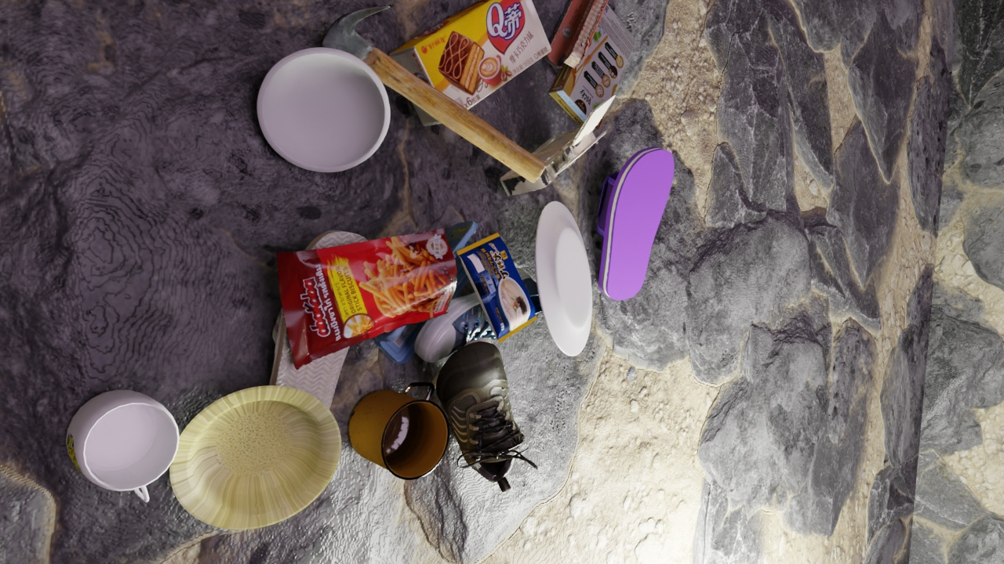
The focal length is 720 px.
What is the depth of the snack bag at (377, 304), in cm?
85.6
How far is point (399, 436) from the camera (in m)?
0.890
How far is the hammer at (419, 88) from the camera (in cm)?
92.3
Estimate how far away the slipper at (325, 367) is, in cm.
87.5
